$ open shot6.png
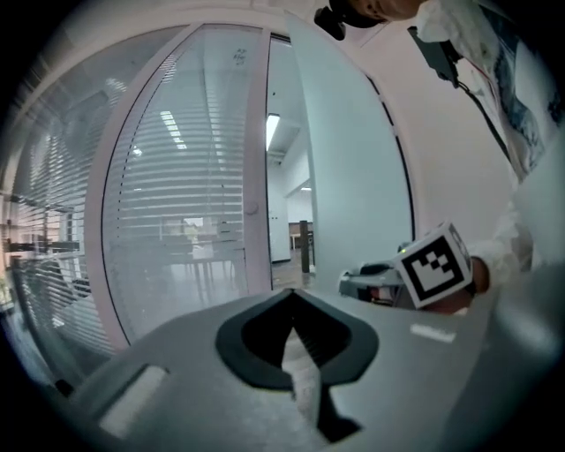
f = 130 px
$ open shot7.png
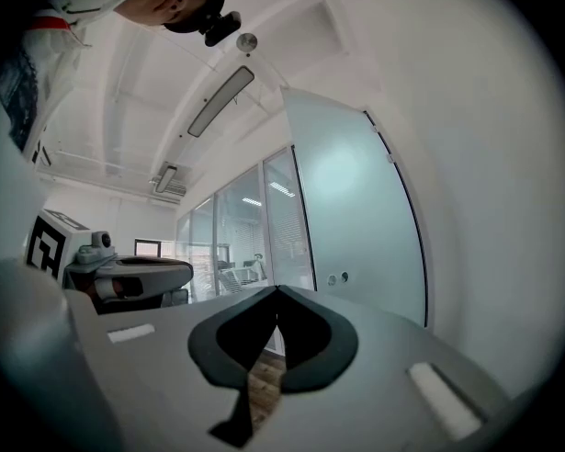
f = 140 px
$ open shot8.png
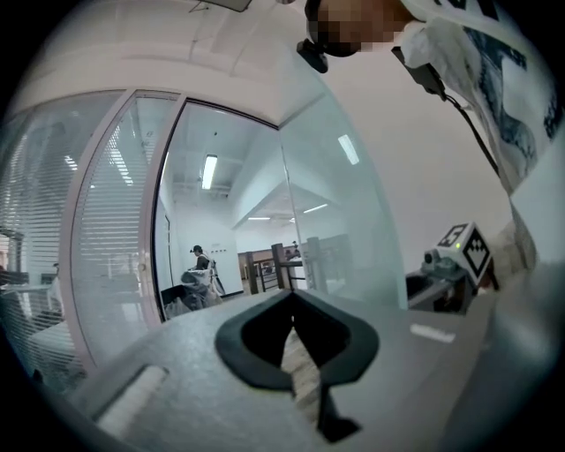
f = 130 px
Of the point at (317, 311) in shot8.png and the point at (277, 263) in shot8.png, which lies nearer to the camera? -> The point at (317, 311) in shot8.png
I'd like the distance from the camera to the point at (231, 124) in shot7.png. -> 209.3 centimetres
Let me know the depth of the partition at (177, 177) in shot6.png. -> 24.4 centimetres
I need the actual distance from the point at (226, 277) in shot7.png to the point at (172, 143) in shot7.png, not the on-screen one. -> 289.5 centimetres
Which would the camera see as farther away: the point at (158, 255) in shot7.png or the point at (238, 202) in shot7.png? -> The point at (158, 255) in shot7.png
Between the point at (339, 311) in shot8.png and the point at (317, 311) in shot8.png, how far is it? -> 1.4 centimetres
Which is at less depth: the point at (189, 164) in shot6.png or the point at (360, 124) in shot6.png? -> The point at (189, 164) in shot6.png
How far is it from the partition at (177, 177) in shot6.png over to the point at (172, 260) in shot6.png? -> 18.2 centimetres
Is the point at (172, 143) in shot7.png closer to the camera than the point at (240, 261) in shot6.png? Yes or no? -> No
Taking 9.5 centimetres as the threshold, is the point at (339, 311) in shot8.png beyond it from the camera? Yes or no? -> No
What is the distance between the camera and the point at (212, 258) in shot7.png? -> 202.9 centimetres
